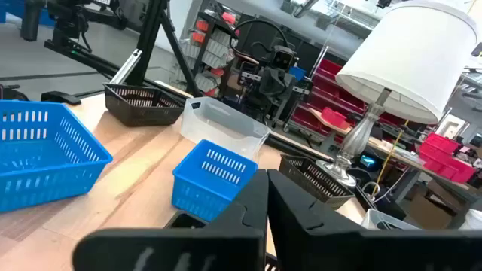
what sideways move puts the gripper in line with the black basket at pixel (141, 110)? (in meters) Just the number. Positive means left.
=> 0.214
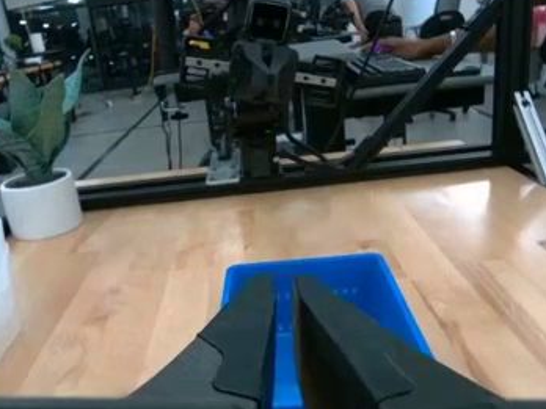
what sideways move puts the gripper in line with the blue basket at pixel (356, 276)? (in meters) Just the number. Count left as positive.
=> -0.078
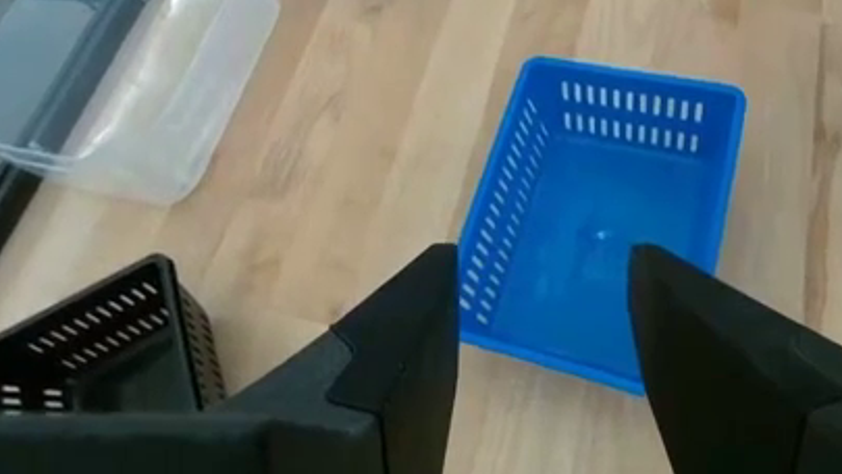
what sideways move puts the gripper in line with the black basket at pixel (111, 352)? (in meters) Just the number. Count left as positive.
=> 0.220
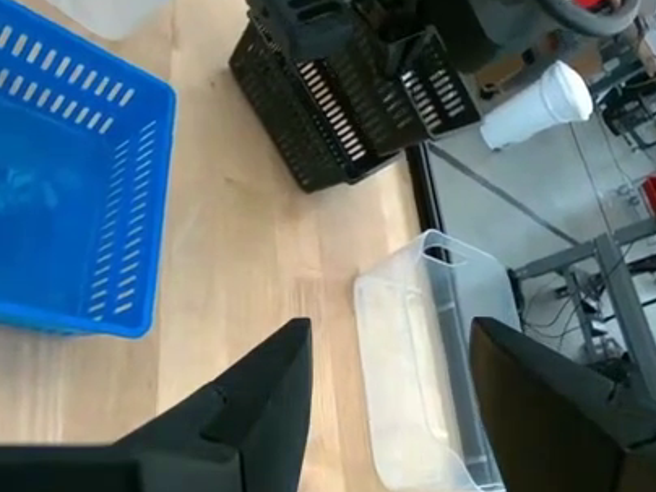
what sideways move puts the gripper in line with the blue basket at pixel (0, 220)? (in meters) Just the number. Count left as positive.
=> 0.180
